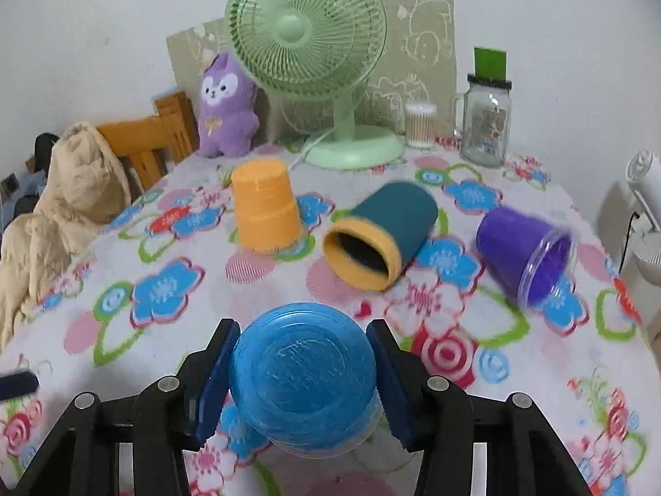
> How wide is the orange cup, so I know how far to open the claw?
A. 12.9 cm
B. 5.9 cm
B. 5.9 cm
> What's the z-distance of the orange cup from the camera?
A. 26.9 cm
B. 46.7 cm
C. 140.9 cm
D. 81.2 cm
A. 26.9 cm
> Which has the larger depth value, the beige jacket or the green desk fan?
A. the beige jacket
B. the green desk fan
A. the beige jacket
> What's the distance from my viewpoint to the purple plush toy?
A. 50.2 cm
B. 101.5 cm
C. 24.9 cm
A. 50.2 cm
